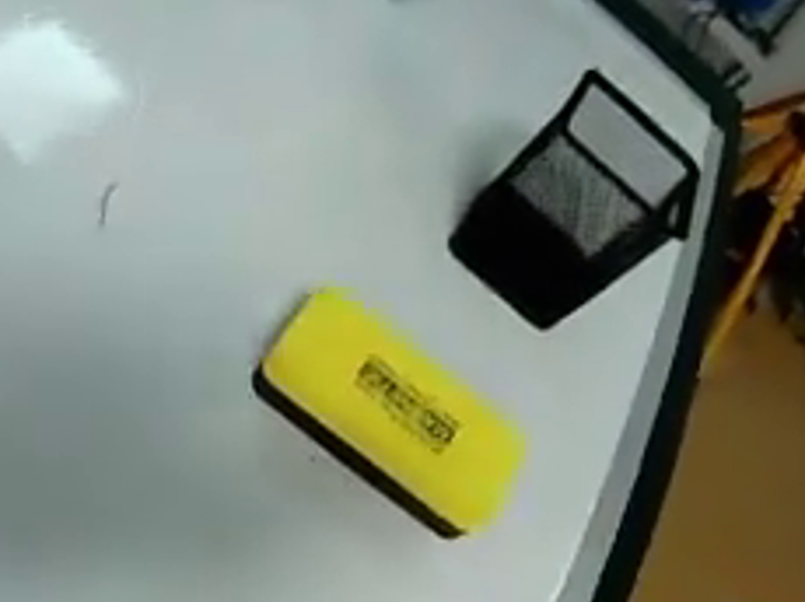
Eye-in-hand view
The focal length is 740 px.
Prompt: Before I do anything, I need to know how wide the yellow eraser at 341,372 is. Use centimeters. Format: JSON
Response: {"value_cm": 5.3}

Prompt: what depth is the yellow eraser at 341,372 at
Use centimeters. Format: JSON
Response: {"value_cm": 28.2}

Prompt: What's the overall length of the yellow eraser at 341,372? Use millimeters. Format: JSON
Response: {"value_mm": 111}

